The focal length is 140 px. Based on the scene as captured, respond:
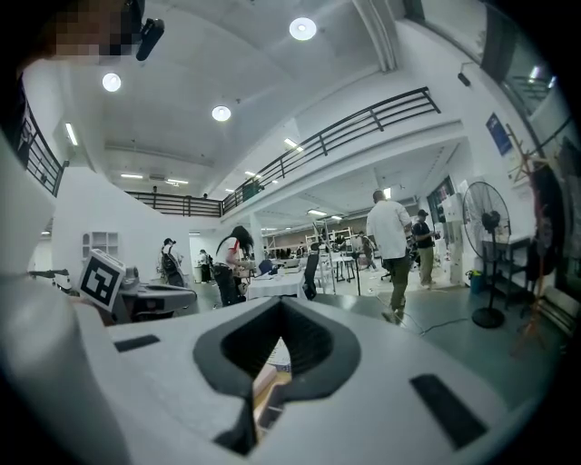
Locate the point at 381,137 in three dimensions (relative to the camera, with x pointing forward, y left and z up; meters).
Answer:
(1.775, -1.684, 1.625)

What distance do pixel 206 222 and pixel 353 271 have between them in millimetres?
5688

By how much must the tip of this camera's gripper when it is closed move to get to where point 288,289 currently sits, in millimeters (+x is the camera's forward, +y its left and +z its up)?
(1317, -58, -566)

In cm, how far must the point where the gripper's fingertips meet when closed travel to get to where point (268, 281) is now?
168.4

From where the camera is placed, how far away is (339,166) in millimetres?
2371

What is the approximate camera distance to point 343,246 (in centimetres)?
494.7

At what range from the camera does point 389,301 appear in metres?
1.762

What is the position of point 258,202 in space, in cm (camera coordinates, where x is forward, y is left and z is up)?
(392.5, 73.9, 88.5)

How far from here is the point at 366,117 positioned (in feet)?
6.721

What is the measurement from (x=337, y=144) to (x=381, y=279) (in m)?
3.683

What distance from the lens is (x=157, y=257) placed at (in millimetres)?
2851

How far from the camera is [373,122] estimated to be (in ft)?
6.475

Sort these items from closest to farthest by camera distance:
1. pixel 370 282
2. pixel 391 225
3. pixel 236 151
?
pixel 391 225
pixel 370 282
pixel 236 151

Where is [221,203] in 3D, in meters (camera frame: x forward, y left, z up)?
(5.511, 2.626, 1.214)

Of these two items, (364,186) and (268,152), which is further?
(268,152)

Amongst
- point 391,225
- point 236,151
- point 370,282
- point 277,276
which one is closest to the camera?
point 391,225

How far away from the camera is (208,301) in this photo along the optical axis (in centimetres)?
304.0

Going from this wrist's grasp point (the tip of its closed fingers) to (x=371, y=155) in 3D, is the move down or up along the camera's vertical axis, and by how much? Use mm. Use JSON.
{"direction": "up", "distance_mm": 1399}

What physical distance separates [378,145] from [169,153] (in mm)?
6751

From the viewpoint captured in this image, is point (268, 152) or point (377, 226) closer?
point (377, 226)

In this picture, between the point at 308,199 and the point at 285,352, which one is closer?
the point at 285,352

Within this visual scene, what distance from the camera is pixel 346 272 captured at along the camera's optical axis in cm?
436.2

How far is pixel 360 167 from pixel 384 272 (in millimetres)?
3532

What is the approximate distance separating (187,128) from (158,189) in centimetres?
416.9

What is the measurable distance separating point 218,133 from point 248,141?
108.9cm

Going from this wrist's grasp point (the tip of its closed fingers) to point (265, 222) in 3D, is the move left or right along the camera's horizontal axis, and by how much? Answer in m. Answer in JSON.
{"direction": "left", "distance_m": 0.643}

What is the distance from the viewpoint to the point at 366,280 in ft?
11.646
